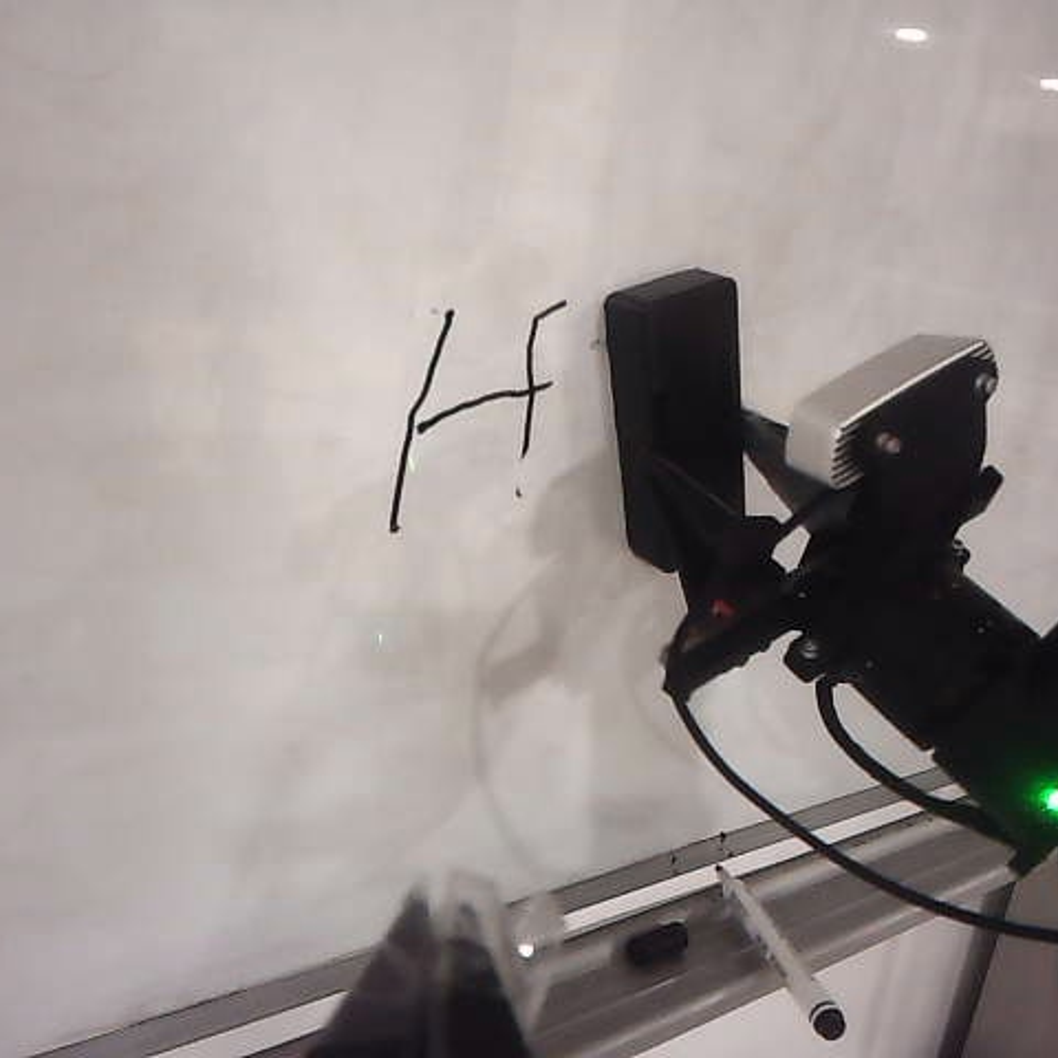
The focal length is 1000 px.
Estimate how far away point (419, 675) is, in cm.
42.6
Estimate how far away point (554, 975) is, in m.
0.519
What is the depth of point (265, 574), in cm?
36.8
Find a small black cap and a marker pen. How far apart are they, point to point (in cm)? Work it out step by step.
Small black cap: at (657, 944), depth ≈ 54.0 cm
Marker pen: at (781, 951), depth ≈ 51.8 cm
Offset in the image plane ≈ 6.1 cm
Depth offset = 54.0 − 51.8 = 2.2 cm
Straight-line distance = √(offset in the image plane² + depth offset²) = √(6.1² + 2.2²) = 6.5 cm
